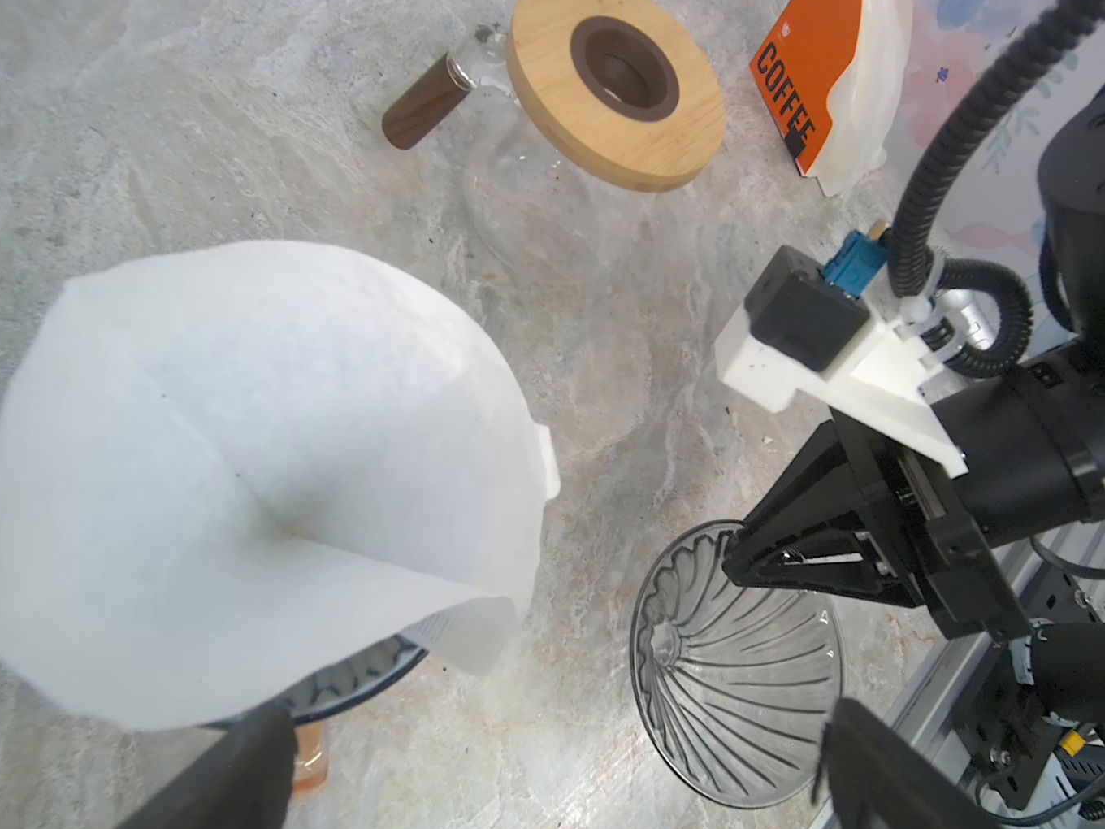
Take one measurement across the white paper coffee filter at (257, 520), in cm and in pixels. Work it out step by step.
True size ≈ 8.7 cm
Endpoints: (212, 249), (285, 687)
Apparent size = √((285 - 212)² + (687 - 249)²) = 444 px
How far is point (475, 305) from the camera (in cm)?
34.3
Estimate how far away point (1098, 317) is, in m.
0.164
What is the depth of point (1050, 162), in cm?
16.0
